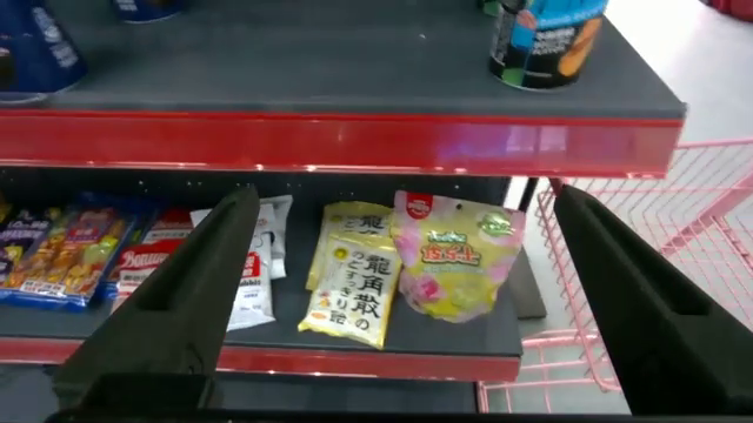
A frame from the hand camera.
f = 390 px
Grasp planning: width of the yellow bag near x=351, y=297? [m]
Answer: The yellow bag near x=351, y=297: about 0.120 m.
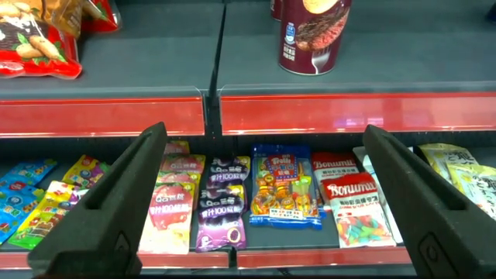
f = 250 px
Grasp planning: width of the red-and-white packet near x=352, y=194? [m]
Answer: The red-and-white packet near x=352, y=194: about 0.115 m.
